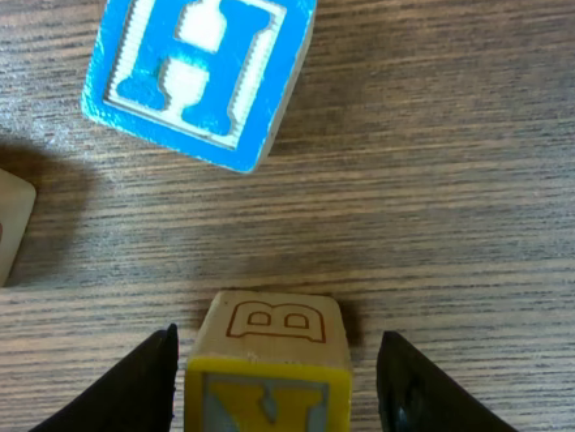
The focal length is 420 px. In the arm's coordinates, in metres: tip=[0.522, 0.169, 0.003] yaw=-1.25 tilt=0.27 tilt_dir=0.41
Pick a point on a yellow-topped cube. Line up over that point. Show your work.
Yellow-topped cube: at (270, 359)
Spot straight below the gripper: (276, 351)
Offset right in the image ≈ -0.001 m
Offset up in the image ≈ 0.008 m
Image right, in the arm's axes = (cos(yaw), sin(yaw)) = (cos(-1.25), sin(-1.25)) = (0.315, -0.949)
Image up, in the arm's axes = (-sin(yaw), cos(yaw)) = (0.949, 0.315)
Move = offset right · image right + offset up · image up = -0.001 · (0.315, -0.949) + 0.008 · (0.949, 0.315) = (0.007, 0.003) m
Target = tip + move = (0.522, 0.169) + (0.007, 0.003) = (0.529, 0.172) m
Distance to move = √(0.007² + 0.003²) = 0.008 m
Lined up already (within 0.02 m)? 0.008 < 0.02, so yes
